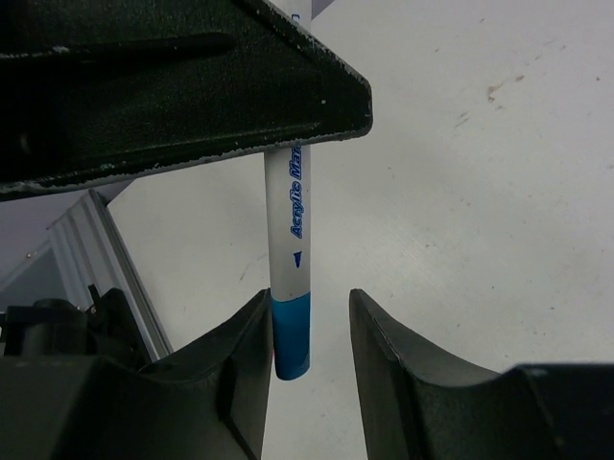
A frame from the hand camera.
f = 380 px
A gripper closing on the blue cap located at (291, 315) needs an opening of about 1 centimetre.
